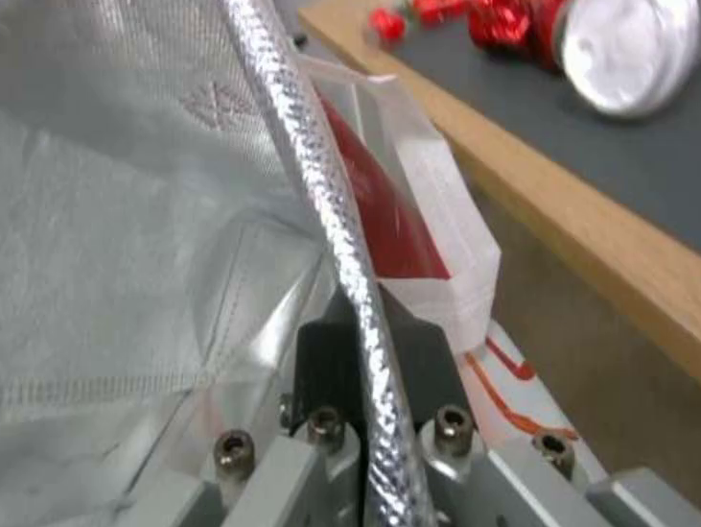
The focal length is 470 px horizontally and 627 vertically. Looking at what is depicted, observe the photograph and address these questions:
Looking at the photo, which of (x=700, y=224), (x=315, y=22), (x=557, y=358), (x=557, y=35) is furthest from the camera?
(x=557, y=358)

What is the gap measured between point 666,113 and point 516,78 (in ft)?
0.48

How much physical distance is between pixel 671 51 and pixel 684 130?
44 millimetres

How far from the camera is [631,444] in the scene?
969 millimetres

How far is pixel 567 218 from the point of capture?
1.037ft

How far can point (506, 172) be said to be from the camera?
373mm

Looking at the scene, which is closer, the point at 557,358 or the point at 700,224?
the point at 700,224

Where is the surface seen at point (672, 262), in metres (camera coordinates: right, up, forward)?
(0.177, 0.000, 0.265)

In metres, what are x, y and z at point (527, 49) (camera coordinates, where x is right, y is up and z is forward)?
(0.175, 0.159, 0.480)

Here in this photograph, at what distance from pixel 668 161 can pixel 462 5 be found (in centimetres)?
37.8

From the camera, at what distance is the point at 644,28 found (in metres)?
0.32

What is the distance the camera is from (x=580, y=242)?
29.7cm

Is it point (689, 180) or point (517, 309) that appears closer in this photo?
point (689, 180)

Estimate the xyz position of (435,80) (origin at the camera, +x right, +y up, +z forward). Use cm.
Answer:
(9.5, 15.4, 53.7)

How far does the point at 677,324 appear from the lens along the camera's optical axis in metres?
0.24

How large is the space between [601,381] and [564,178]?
87.2 centimetres

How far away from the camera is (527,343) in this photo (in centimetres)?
120.2

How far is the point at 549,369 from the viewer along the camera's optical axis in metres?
1.14

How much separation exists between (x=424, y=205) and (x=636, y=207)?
183mm

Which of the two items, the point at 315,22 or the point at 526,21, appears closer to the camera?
the point at 526,21

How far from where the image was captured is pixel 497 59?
52.3cm

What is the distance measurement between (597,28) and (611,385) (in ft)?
2.91

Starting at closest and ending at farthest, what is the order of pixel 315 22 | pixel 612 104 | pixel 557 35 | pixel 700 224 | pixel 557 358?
pixel 700 224 < pixel 612 104 < pixel 557 35 < pixel 315 22 < pixel 557 358
